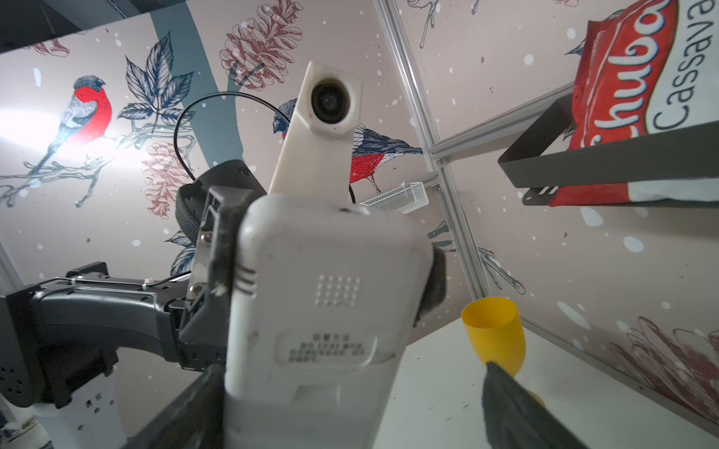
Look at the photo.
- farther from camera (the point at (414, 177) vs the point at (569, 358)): The point at (414, 177).
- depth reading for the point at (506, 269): 686 mm.
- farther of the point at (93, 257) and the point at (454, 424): The point at (93, 257).
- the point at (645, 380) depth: 442 mm.
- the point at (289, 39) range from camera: 691 mm.
